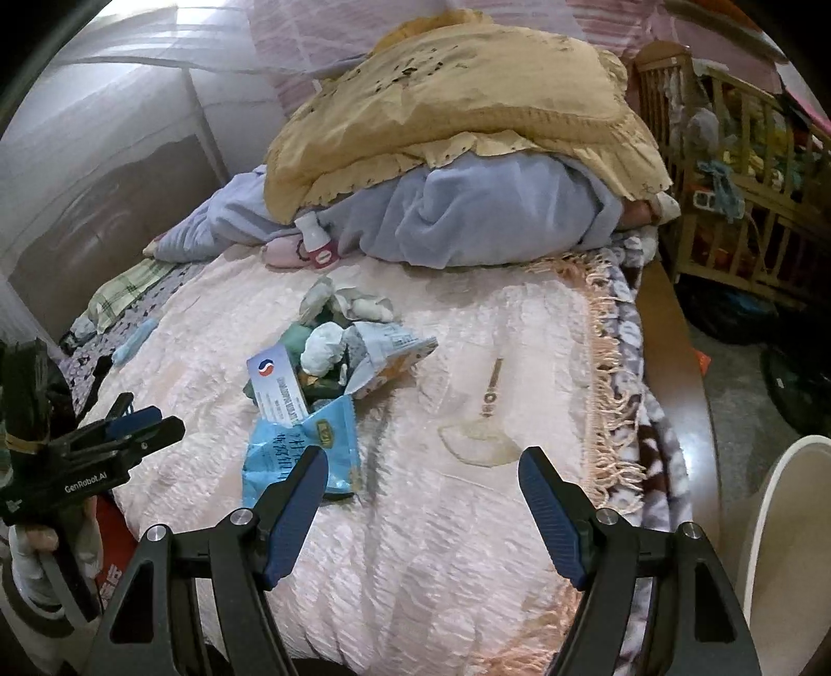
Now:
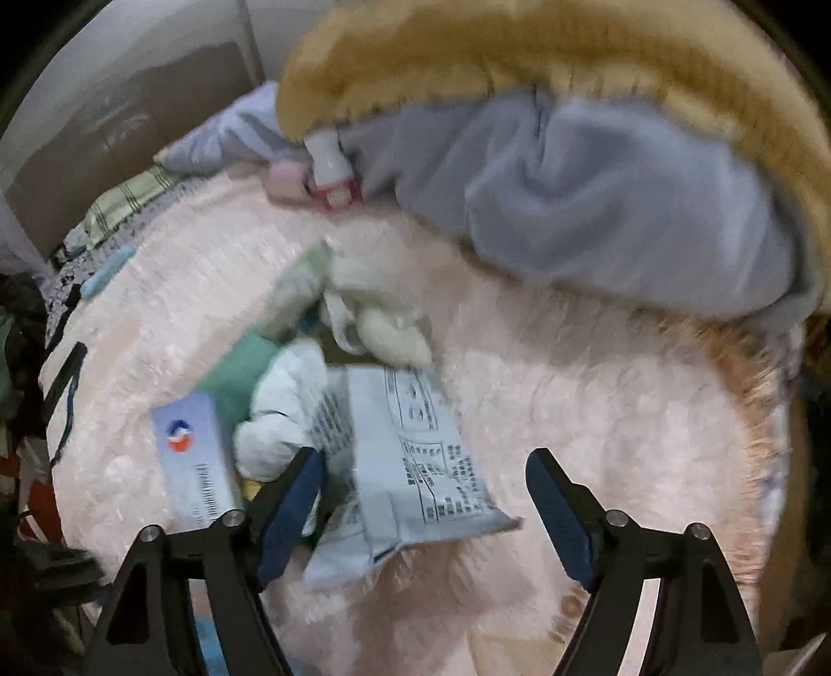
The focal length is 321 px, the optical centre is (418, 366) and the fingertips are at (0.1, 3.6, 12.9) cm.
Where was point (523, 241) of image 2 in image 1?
[427, 248]
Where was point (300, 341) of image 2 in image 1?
[322, 324]
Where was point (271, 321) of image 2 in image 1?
[305, 315]
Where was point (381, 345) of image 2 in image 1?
[367, 312]
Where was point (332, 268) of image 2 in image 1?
[333, 285]
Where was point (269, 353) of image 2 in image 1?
[307, 331]
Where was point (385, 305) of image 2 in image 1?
[365, 296]
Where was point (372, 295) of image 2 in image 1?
[358, 292]
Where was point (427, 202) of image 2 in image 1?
[379, 245]
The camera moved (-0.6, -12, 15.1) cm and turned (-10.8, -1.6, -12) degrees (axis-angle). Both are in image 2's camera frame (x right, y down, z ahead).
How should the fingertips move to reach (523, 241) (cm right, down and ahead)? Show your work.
Match in image 1: (427, 248)
Lens distortion: small
Without the rotation = (427, 248) rotated by (10.8, 1.6, 12) degrees = (471, 179)
Shift in y = 179 - 241 = -62 px
Pixels from centre = 179 - 366 = -187 px
Depth = (focal length × move down - pixels from centre × move ahead) / shift = (321 × (-12) - (-187) × 15.1) / (-62) = (-3852 - (-2823.7)) / (-62) = -1028.3 / (-62) = 16.6 cm
Right of the camera ≈ 6.0 cm
Down from the camera ≈ -7.1 cm
From the fingertips = (right, down, depth) - fingertips = (6.0, -7.1, 16.6) - (0.1, 3.6, 12.9) = (5.9, -10.7, 3.7) cm
Would closing now pinch that exact spot? no
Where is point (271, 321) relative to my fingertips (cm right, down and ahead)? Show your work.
Match in image 1: (305, 315)
Lens distortion: small
Without the rotation = (305, 315) rotated by (10.8, 1.6, 12) degrees = (329, 228)
Shift in y = 228 - 321 = -93 px
Pixels from centre = 228 - 366 = -138 px
Depth = (focal length × move down - pixels from centre × move ahead) / shift = (321 × (-12) - (-138) × 15.1) / (-93) = (-3852 - (-2083.8)) / (-93) = -1768.2 / (-93) = 19.0 cm
Right of the camera ≈ -9.4 cm
Down from the camera ≈ -2.9 cm
From the fingertips = (right, down, depth) - fingertips = (-9.4, -2.9, 19.0) - (0.1, 3.6, 12.9) = (-9.5, -6.5, 6.1) cm
Would closing now pinch that exact spot? no
